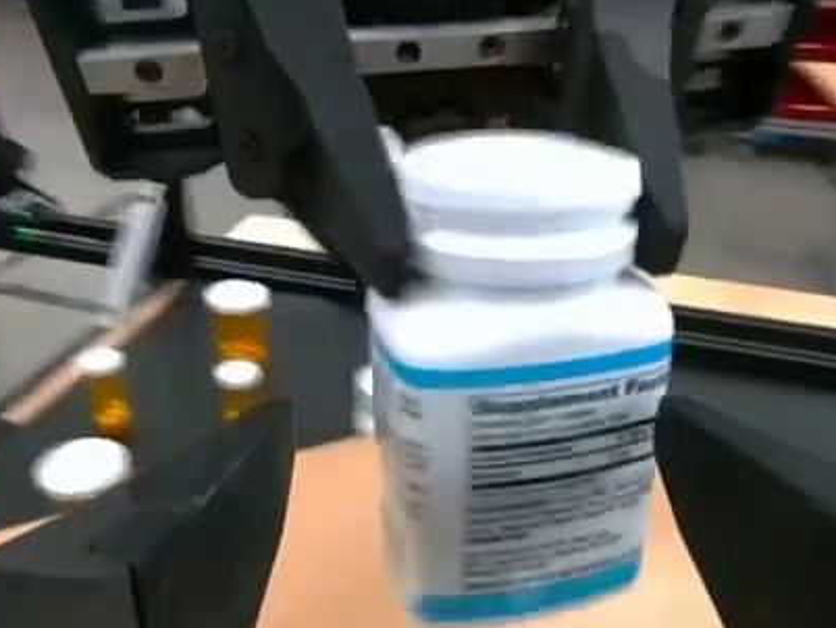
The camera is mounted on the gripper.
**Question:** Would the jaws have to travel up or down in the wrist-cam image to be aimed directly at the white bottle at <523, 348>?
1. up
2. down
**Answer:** 1.

